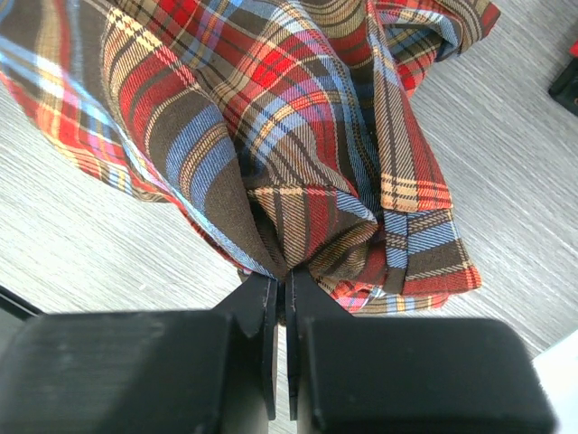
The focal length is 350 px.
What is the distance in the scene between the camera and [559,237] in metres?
0.31

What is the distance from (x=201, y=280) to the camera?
34.7 cm

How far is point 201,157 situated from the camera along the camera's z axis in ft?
0.41

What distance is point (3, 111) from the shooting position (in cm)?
30.6

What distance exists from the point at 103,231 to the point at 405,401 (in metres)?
0.36

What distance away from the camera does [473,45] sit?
26.7 cm

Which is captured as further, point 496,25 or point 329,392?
point 496,25

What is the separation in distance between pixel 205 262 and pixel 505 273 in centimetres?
28.1

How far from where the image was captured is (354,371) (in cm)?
3.1

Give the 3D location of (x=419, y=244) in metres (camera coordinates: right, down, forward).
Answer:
(0.051, 0.011, 0.140)

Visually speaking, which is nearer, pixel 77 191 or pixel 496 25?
pixel 496 25

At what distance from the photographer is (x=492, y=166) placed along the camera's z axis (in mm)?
294

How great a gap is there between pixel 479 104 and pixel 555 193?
0.341 ft

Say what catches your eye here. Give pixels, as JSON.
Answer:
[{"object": "plaid", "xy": [271, 117]}]

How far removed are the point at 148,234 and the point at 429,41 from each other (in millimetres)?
282

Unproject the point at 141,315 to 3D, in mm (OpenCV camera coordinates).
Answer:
(-15, 10, 35)

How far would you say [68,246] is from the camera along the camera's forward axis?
0.34 meters

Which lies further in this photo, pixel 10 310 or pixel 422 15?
pixel 10 310
